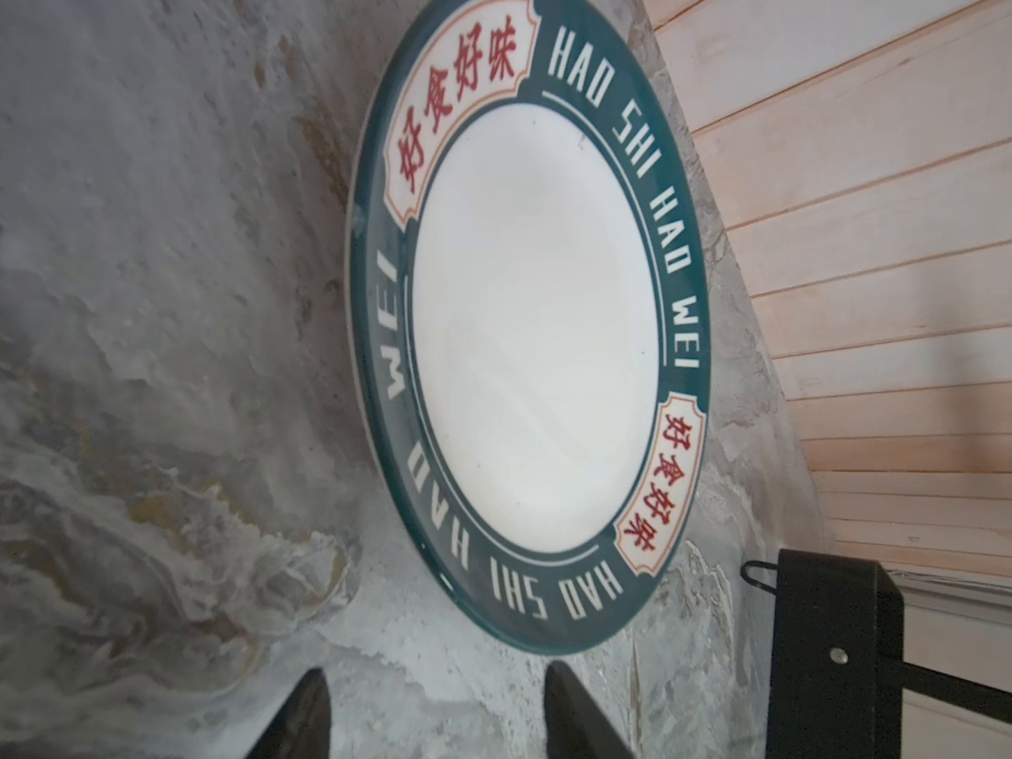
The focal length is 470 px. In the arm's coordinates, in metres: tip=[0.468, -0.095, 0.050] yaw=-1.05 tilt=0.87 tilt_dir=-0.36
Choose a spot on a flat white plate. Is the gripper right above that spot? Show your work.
Flat white plate: pixel (533, 331)
Spot straight below the gripper: (339, 641)
Offset right in the picture ≈ 0.074 m
Offset up in the picture ≈ 0.084 m
Picture right, in the arm's axes = (cos(yaw), sin(yaw)) = (cos(-1.05), sin(-1.05)) = (0.498, -0.867)
Picture up, in the arm's axes = (-sin(yaw), cos(yaw)) = (0.867, 0.498)
Move = offset right * picture right + offset up * picture up = 0.074 * (0.498, -0.867) + 0.084 * (0.867, 0.498) = (0.110, -0.022) m
Target = tip + move = (0.468, -0.095) + (0.110, -0.022) = (0.578, -0.117) m
Distance to move = sqrt(0.110^2 + (-0.022)^2) = 0.112 m
Lined up (within 0.02 m)? 0.112 >= 0.02, so no
